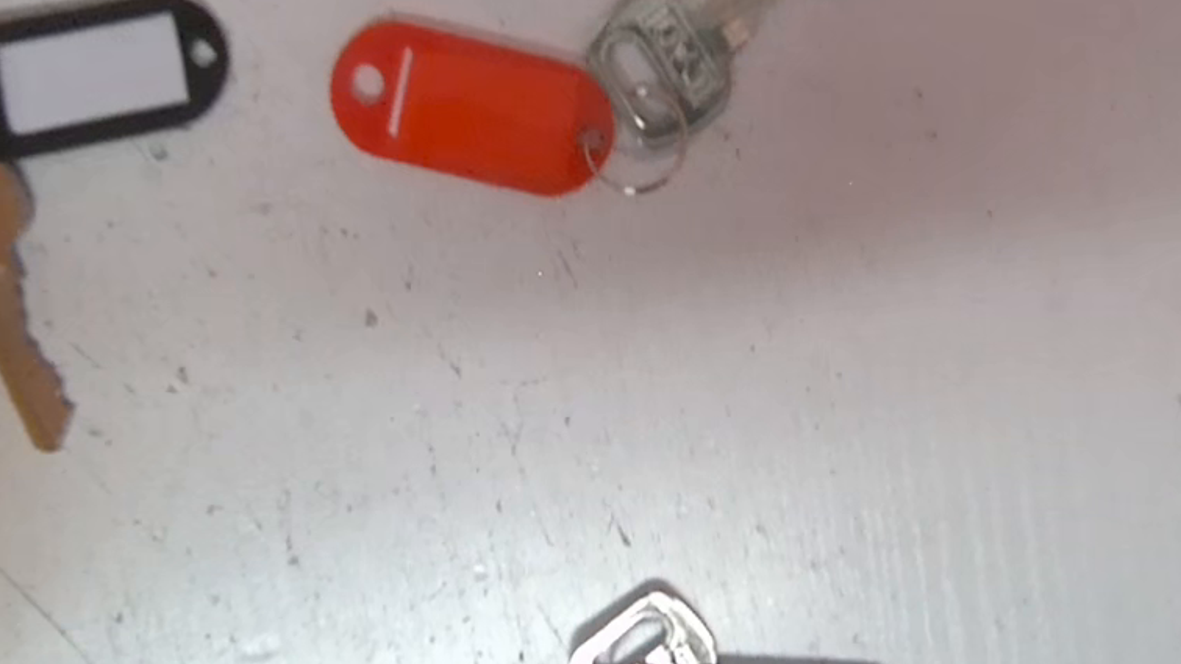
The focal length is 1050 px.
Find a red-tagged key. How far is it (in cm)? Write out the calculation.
Position in the image: (461, 105)
Edge pixels: (333, 73), (612, 140)
Size in pixels = sqrt((612 - 333)^2 + (140 - 73)^2) = 287 px
Real size ≈ 4.9 cm
Depth = focal length * real size / size in pixels = 1050 * 4.9 / 287 = 17.9 cm
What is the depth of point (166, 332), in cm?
18.5
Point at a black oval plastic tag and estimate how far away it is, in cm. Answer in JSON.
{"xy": [86, 72], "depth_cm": 18.0}
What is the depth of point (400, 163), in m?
0.183
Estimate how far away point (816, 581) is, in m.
0.191
